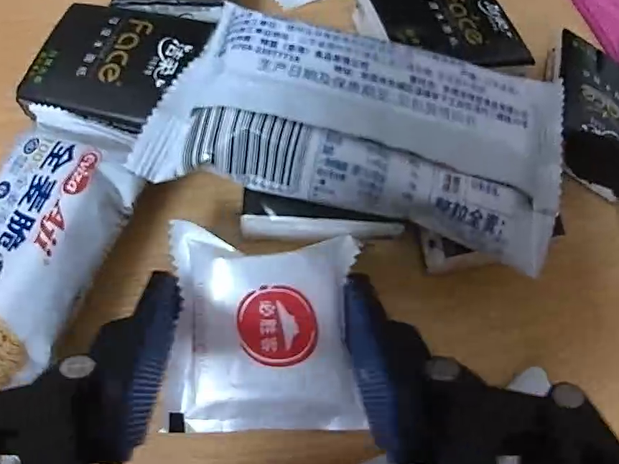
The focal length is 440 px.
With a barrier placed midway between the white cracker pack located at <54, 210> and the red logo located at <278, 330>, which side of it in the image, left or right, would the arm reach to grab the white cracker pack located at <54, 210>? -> Left
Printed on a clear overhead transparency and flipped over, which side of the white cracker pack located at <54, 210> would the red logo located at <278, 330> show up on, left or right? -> Left
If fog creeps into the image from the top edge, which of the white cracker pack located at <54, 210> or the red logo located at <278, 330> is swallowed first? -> The white cracker pack
